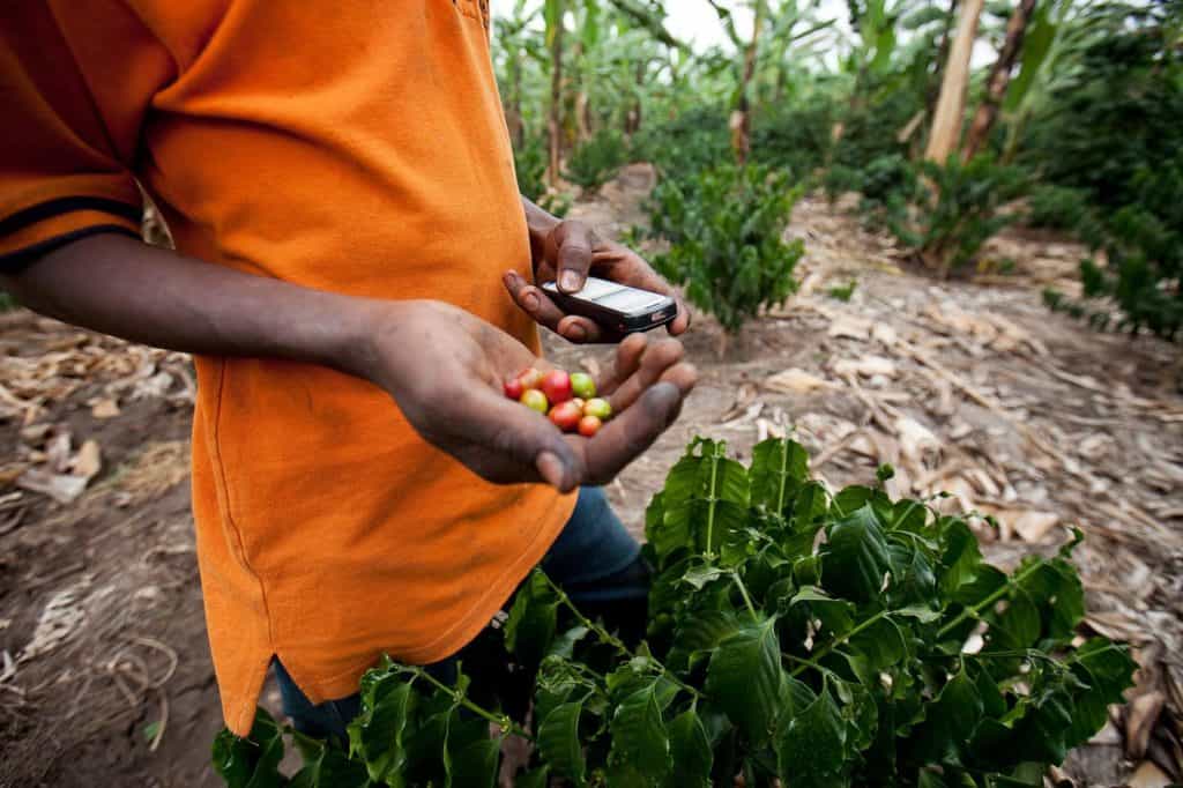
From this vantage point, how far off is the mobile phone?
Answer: 50.7 cm
